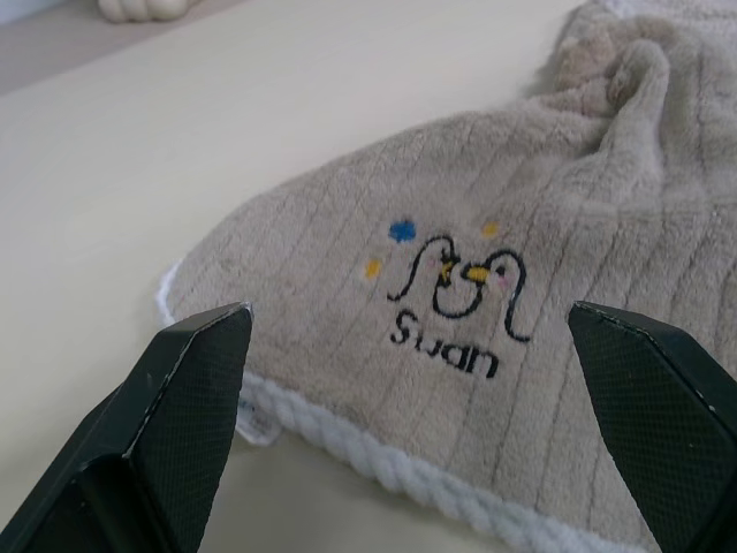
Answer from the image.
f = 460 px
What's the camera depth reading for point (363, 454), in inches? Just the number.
4.8
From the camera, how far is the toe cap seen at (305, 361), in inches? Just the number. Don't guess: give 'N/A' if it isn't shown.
N/A
